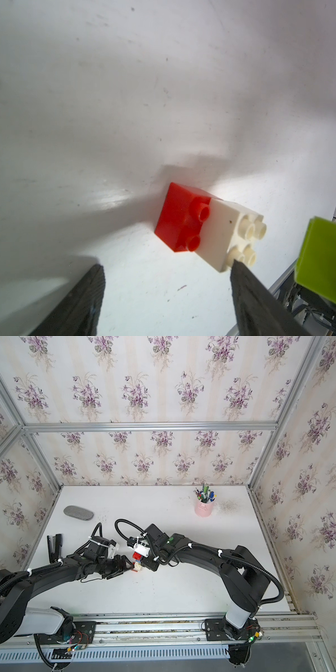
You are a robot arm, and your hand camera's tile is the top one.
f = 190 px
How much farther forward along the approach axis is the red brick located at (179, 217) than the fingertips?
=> Approx. 16 mm
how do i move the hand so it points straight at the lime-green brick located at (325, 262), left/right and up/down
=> 71 mm to the right and 12 mm up
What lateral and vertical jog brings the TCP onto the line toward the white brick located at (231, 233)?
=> 32 mm to the right and 16 mm up
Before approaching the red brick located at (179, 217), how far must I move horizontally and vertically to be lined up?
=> 6 mm to the right and 18 mm up
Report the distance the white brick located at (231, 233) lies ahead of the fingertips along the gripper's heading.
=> Approx. 8 mm
